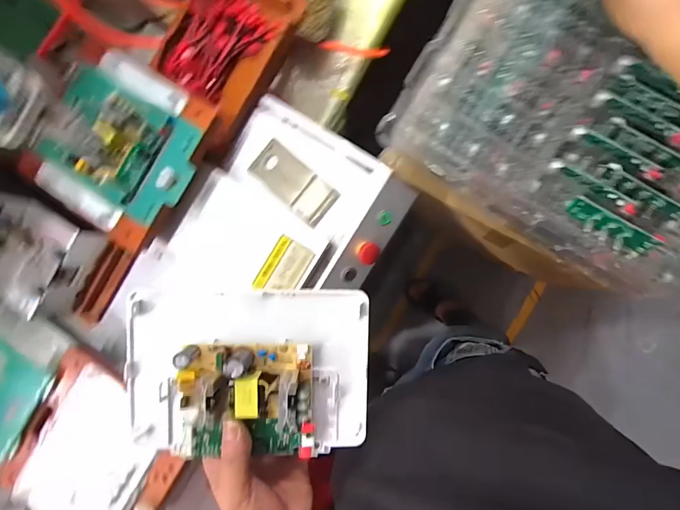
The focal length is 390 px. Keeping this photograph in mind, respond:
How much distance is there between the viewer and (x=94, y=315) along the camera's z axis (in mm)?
553

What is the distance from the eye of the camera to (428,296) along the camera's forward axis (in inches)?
52.45

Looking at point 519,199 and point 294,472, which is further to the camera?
point 519,199

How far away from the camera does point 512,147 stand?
17.93 inches

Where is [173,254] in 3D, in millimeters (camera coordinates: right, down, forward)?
(-216, -1, 530)

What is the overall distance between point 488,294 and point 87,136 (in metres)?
1.199

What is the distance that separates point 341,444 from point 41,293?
0.393m

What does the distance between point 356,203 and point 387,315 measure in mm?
915

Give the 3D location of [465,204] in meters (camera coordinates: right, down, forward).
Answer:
(0.192, -0.076, 0.575)

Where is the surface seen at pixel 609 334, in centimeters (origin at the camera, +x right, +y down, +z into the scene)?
(91.1, 26.8, 123.5)

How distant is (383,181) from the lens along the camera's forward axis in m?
0.490

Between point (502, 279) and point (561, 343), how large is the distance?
0.303 m

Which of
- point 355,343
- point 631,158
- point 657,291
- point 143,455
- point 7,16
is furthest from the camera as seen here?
point 657,291

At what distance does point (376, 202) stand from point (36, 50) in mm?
511

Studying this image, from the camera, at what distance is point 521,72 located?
0.453m

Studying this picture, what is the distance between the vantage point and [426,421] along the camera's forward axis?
1.051 ft

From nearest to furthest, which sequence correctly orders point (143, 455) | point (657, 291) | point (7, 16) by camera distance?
point (143, 455)
point (7, 16)
point (657, 291)

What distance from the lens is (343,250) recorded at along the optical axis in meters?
0.498

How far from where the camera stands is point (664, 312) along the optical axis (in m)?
1.170

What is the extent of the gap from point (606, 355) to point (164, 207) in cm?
139.6

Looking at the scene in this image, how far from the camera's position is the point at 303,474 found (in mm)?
346

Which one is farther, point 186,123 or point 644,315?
point 644,315

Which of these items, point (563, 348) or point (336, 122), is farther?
point (563, 348)
